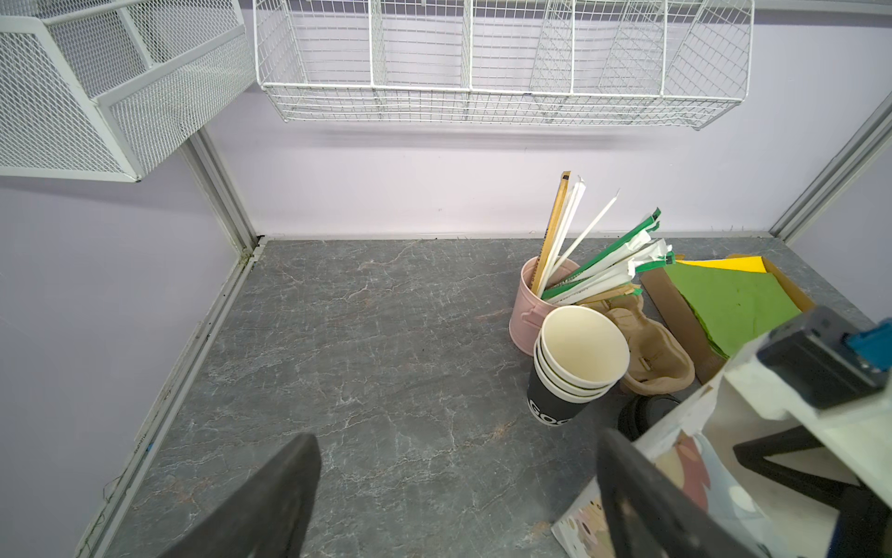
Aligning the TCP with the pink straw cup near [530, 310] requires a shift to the right.
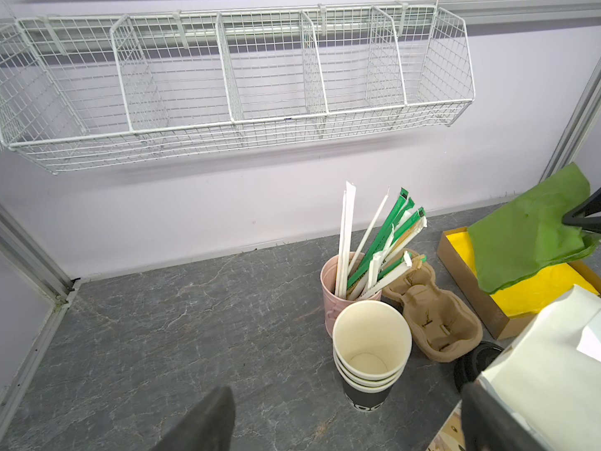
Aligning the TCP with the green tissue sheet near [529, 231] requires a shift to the right.
